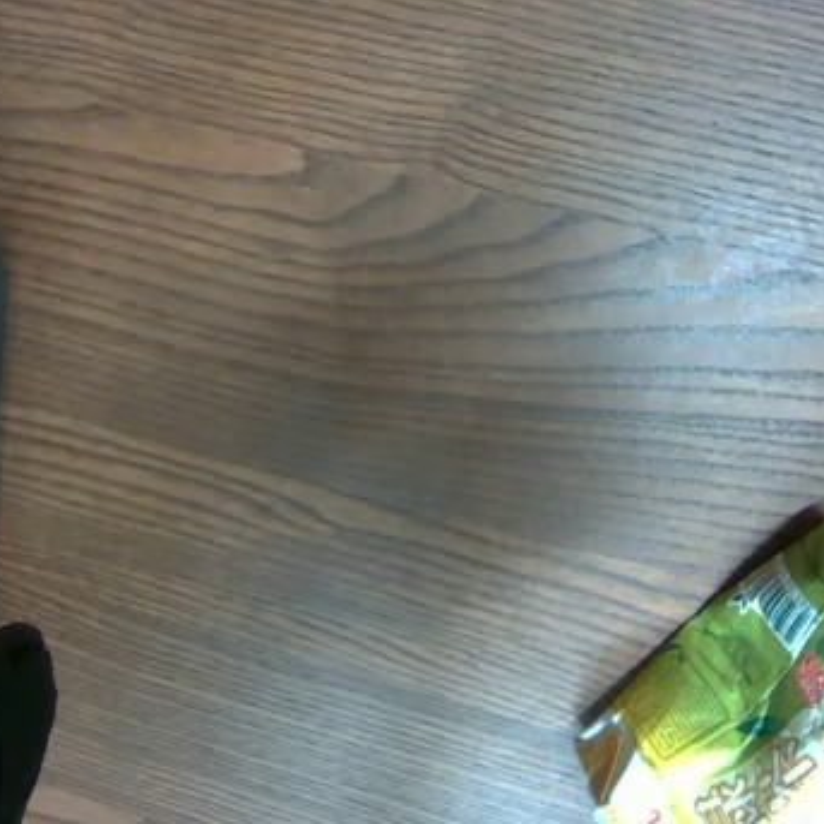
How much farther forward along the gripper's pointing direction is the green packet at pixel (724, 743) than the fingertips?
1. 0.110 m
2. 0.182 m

1

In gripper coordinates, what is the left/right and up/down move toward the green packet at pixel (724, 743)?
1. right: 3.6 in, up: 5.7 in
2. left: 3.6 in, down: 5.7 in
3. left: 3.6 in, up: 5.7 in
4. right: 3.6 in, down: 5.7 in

4

